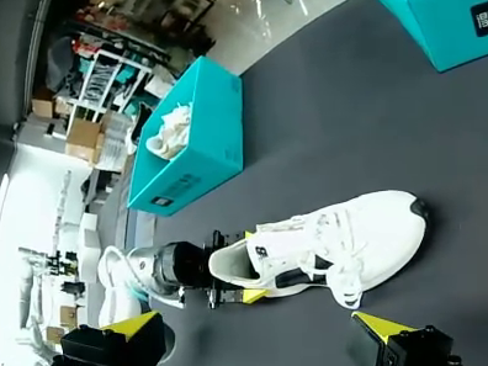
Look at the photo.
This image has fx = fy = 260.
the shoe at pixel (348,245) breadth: 9.8 centimetres
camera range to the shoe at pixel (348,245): 26.9 centimetres
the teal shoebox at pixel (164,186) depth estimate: 59.2 centimetres
